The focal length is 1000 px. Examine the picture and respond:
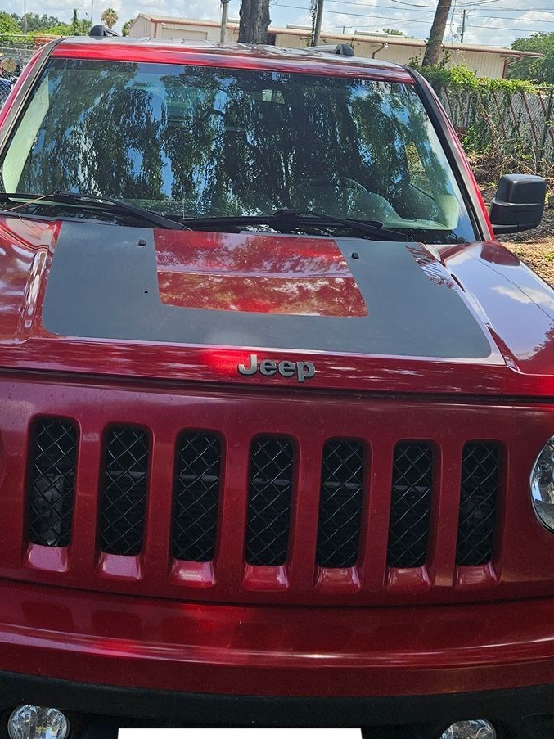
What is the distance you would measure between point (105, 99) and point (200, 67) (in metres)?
0.38

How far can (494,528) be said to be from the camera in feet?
6.61

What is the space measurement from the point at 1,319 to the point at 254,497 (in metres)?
0.64

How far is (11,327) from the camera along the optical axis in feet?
6.53

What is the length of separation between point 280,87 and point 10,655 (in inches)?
88.0

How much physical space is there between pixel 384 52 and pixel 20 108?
2403 inches

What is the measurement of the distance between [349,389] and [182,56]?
2.00 metres

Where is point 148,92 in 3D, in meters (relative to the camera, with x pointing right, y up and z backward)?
(-0.43, 0.93, -3.29)

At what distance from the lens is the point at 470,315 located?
7.51 ft

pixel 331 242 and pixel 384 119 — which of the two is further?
pixel 384 119

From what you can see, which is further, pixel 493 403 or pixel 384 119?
pixel 384 119

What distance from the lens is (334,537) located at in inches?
77.6

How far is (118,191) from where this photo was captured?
3.00 m

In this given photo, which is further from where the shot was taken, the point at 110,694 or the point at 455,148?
the point at 455,148

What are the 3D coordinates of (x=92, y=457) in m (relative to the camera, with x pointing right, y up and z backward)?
(-0.35, -0.16, -1.86)

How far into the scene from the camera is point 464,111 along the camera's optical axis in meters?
21.0

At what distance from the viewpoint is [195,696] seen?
1.84 m

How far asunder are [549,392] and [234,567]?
0.71m

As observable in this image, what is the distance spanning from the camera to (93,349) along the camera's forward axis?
190 cm

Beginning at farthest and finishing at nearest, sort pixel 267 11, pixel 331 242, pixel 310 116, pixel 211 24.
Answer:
pixel 211 24 → pixel 267 11 → pixel 310 116 → pixel 331 242

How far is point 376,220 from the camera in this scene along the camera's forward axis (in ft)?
10.1

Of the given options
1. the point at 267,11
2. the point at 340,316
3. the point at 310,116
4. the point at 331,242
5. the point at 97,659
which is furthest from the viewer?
the point at 267,11

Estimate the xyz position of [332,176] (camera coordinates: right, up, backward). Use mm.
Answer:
(179, 623, -3187)
